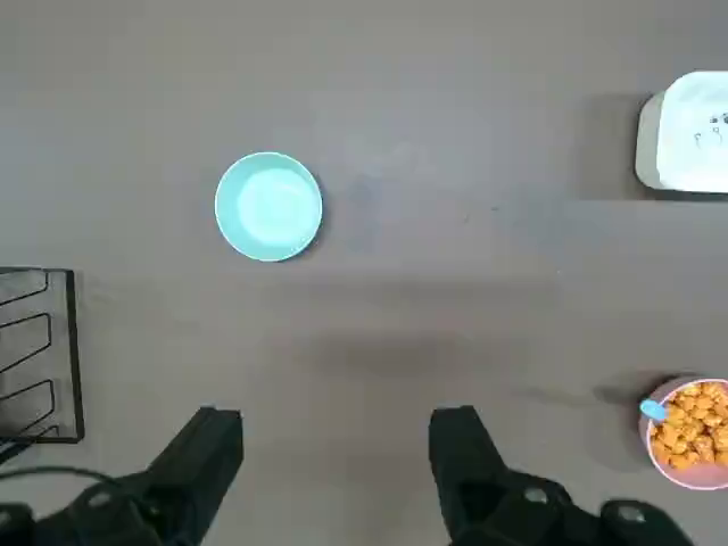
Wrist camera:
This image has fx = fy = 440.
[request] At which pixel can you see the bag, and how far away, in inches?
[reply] No bag in view, so I can't say.
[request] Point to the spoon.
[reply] (653,410)
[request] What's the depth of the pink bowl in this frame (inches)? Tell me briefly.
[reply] Roughly 20.5in from the viewpoint.
